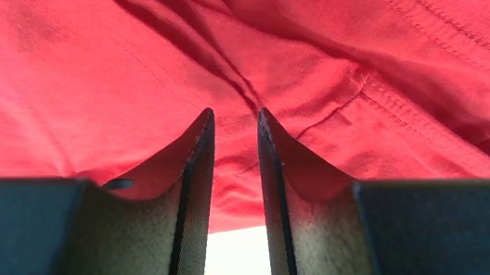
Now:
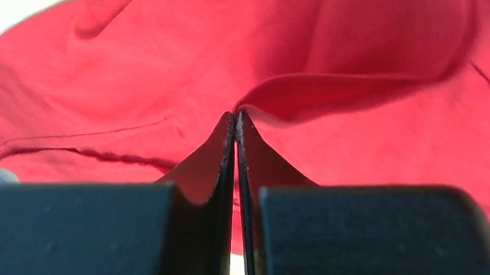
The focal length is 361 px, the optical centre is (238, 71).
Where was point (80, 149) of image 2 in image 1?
out of view
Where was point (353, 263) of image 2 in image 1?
on the gripper
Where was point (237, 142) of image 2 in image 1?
on the gripper
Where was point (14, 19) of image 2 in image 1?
out of view
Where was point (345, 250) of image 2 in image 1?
on the gripper
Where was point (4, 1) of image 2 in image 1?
out of view
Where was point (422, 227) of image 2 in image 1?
on the gripper
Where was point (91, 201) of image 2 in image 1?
on the gripper
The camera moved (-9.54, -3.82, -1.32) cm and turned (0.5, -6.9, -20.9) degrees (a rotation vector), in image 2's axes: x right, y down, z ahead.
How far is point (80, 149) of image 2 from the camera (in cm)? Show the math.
In image 1: out of view, so can't triangulate
Estimated depth: about 34.8 cm
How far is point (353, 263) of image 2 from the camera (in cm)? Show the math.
In image 1: it moves with the camera, so can't triangulate
Estimated depth: about 2.9 cm
